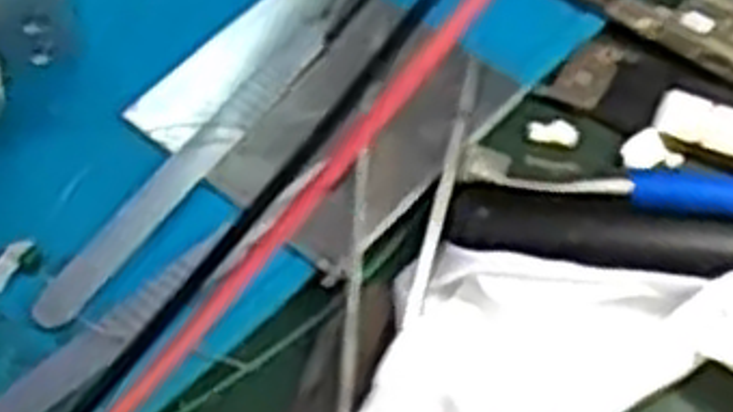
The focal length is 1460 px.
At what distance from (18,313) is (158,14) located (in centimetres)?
8.7

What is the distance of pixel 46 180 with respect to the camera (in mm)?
329

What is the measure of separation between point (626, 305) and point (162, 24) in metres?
0.133

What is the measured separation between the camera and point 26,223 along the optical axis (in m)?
0.322

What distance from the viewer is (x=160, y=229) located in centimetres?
31.8

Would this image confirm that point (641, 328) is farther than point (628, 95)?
No

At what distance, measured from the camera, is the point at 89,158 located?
0.330 m

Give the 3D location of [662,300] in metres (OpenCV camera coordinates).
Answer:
(0.060, 0.019, 0.297)

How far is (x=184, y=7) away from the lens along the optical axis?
0.357m

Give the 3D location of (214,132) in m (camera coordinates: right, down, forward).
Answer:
(-0.034, -0.017, 0.329)

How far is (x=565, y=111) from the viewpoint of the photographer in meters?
0.335

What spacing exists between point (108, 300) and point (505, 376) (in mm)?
85

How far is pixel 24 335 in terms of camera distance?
0.305 m

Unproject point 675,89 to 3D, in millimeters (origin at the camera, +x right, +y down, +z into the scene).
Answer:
(71, -27, 336)

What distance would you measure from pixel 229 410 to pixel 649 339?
86mm

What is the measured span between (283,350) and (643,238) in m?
0.078

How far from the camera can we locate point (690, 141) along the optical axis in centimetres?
32.9

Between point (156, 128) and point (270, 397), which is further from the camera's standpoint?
point (156, 128)

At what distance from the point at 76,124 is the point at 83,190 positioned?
0.063ft

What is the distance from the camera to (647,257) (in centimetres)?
30.1

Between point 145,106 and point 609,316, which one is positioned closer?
point 609,316
